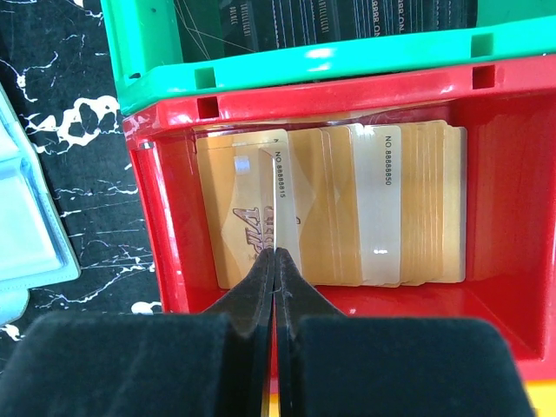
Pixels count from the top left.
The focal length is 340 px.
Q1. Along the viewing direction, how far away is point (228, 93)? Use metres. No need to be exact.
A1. 0.11

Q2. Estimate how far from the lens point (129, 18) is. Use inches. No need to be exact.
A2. 6

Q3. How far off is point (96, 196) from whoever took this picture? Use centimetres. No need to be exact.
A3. 21

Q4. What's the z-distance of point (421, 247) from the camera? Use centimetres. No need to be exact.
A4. 18

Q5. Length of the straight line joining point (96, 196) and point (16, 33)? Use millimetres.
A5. 99

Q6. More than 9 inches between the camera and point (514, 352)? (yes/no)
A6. No

